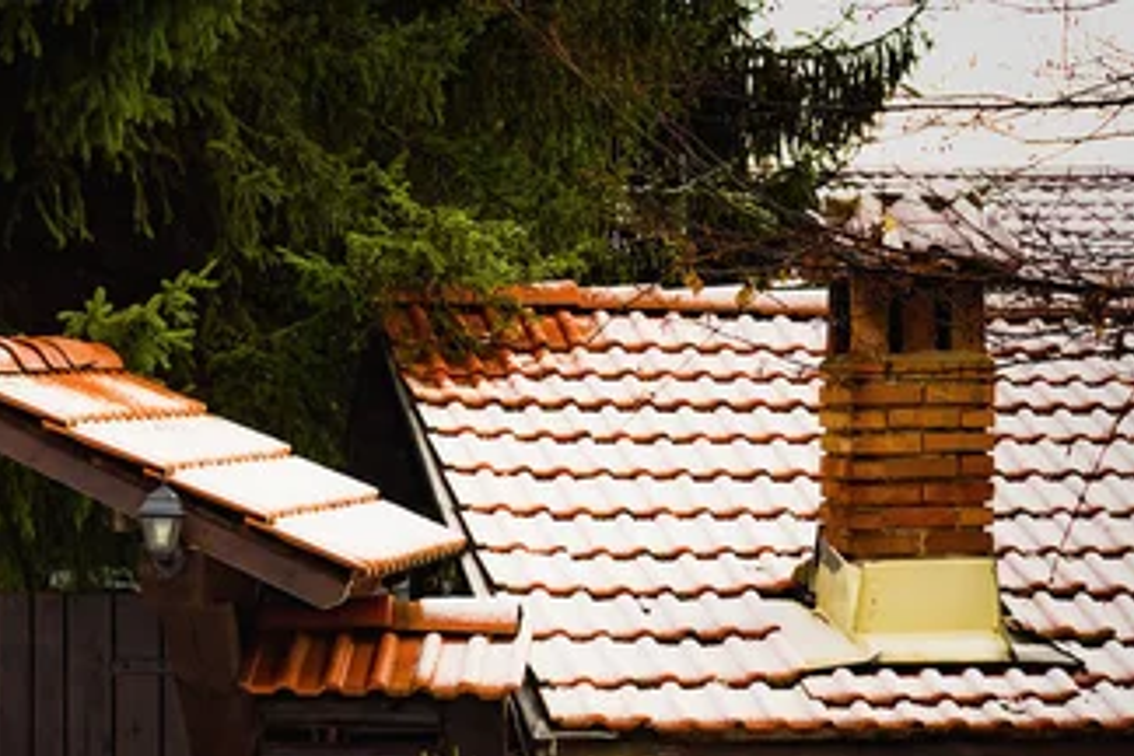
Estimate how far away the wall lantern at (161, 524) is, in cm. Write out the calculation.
Opposite edges: (164, 484), (164, 576)
Real size ≈ 30.7 cm
Apparent size = 576 − 484 = 92 px
Focal length ≈ 3230 px
Depth = focal length × real size ÷ apparent size = 3230 × 30.7 ÷ 92 = 1077.8 cm
